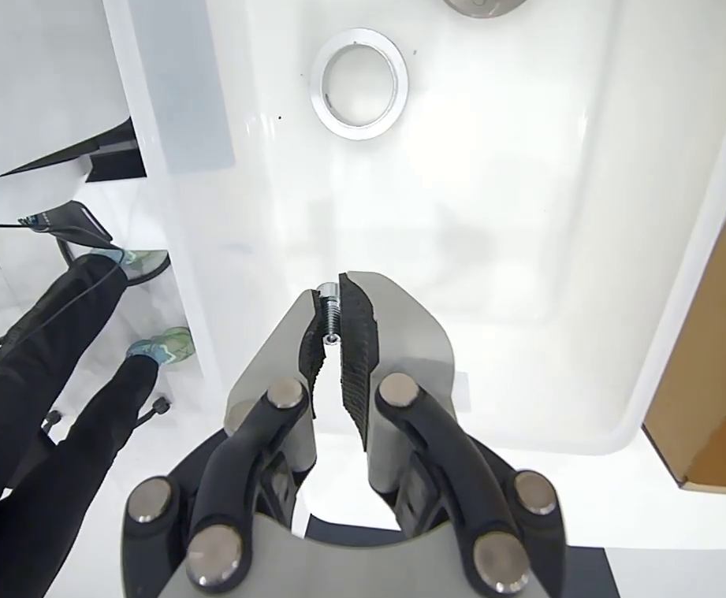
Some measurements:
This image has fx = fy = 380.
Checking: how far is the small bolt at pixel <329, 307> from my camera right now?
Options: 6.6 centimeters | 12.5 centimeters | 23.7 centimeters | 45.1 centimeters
12.5 centimeters
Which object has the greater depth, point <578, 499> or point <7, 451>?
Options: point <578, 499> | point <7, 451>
point <7, 451>
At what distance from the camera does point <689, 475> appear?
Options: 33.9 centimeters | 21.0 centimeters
21.0 centimeters
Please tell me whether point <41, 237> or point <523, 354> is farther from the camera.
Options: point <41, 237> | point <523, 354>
point <41, 237>
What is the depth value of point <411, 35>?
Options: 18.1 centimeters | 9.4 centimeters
18.1 centimeters
